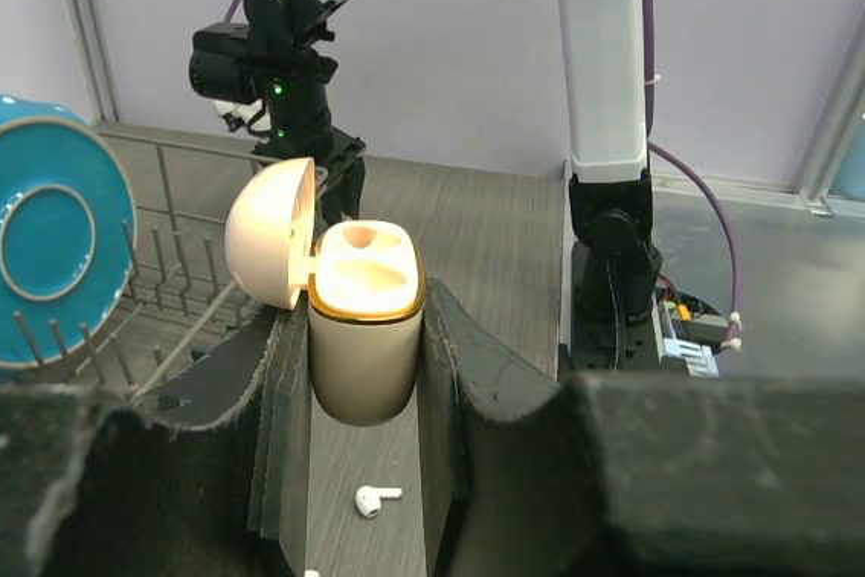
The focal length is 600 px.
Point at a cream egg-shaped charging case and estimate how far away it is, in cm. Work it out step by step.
Pixel: (362, 275)
Edge pixels: (262, 172), (412, 389)
Apparent span = sqrt((412 - 262)^2 + (389 - 172)^2) = 264 px
Real span ≈ 5.1 cm
Depth = focal length * real span / apparent span = 600 * 5.1 / 264 = 11.6 cm
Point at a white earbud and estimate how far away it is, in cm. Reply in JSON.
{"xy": [368, 496], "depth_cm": 38.9}
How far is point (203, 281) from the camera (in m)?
0.59
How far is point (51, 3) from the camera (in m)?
0.84
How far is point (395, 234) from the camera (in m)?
0.13
